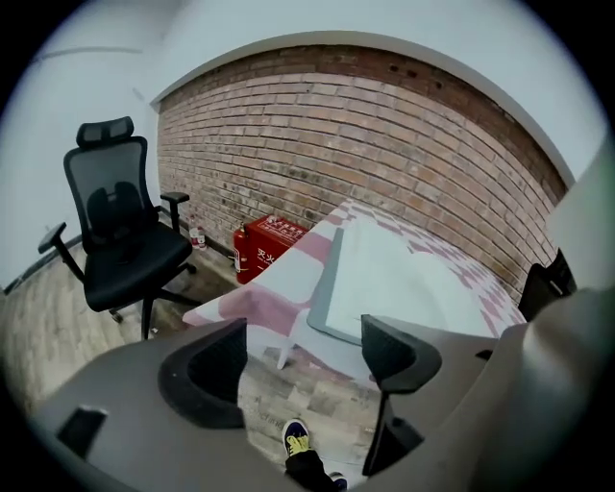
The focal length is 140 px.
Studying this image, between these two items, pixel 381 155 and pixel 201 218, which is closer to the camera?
pixel 381 155

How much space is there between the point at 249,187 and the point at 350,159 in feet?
1.91

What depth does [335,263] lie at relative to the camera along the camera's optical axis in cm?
18.1

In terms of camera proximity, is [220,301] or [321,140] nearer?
[220,301]

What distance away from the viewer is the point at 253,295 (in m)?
0.13

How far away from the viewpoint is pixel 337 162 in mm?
569

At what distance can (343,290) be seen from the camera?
146mm

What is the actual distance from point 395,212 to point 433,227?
18.9cm

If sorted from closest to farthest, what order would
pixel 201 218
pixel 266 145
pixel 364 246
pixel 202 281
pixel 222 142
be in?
pixel 364 246 < pixel 266 145 < pixel 222 142 < pixel 202 281 < pixel 201 218

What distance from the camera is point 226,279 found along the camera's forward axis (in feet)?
3.39

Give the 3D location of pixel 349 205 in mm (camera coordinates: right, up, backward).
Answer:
(154, 153, -498)

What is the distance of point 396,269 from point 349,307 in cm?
12.2

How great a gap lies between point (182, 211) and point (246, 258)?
1.14 metres

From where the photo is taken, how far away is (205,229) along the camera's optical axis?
3.852 ft

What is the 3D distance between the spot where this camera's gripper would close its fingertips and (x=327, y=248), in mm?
112

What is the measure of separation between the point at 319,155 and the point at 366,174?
22.4 cm

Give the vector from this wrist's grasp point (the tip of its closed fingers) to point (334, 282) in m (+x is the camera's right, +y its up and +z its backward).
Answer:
(0.023, 0.015, -0.043)

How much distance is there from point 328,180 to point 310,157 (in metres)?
0.14

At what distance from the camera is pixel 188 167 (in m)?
0.95

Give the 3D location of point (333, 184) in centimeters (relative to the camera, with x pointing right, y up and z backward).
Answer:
(12.5, 28.4, -61.8)

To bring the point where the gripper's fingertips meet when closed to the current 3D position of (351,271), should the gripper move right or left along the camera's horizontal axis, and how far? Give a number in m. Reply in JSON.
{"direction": "right", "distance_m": 0.048}

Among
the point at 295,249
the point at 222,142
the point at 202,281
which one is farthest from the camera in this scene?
the point at 202,281

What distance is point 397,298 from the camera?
0.15 m

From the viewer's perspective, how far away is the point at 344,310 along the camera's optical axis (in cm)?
12.5

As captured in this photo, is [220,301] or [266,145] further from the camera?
[266,145]

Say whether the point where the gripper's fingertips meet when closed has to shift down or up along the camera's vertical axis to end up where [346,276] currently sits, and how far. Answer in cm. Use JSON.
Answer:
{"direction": "up", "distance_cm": 2.0}

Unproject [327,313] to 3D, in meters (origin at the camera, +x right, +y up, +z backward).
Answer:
(0.018, -0.058, -0.120)
